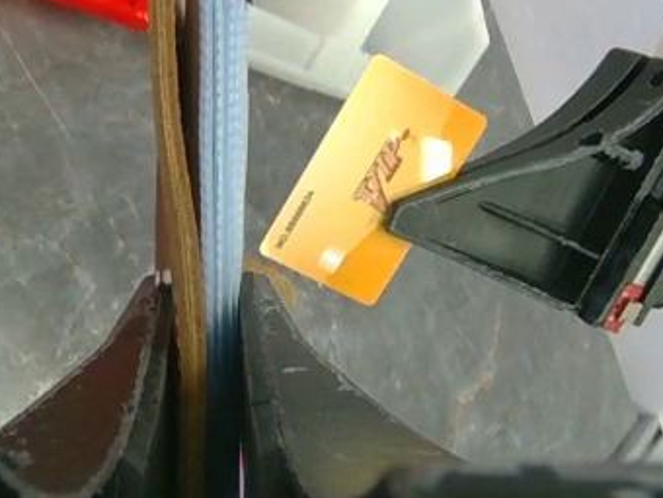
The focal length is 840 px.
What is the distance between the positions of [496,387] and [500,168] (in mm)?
304

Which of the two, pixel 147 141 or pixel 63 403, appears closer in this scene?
pixel 63 403

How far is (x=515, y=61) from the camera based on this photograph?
2.714 ft

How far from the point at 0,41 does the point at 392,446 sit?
0.997 ft

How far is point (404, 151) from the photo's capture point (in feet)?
1.04

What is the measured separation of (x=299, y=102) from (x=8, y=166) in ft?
0.69

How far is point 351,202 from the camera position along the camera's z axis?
31.6 centimetres

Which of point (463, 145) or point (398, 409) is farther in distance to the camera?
point (398, 409)

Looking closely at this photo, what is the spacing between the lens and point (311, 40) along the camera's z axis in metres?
0.44

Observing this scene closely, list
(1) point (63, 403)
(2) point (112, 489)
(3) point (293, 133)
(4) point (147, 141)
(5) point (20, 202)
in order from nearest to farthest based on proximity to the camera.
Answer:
(2) point (112, 489) < (1) point (63, 403) < (5) point (20, 202) < (4) point (147, 141) < (3) point (293, 133)

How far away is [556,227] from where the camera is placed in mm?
336

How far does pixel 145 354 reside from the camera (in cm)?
10.4

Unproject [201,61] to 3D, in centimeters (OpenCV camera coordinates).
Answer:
(-1.8, -2.6, 11.3)

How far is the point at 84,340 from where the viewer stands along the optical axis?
1.083 ft

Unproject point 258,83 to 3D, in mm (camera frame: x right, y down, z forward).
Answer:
(-42, -93, 465)

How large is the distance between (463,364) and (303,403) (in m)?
0.49

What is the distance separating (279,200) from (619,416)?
44.0 cm

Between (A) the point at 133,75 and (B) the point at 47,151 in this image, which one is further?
(A) the point at 133,75

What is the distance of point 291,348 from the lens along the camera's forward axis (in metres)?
0.11

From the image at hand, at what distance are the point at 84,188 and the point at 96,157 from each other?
1.7cm

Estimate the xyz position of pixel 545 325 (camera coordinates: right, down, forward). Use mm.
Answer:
(163, 58, 688)

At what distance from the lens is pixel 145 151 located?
0.38 meters

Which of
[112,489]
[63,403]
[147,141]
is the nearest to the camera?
[112,489]
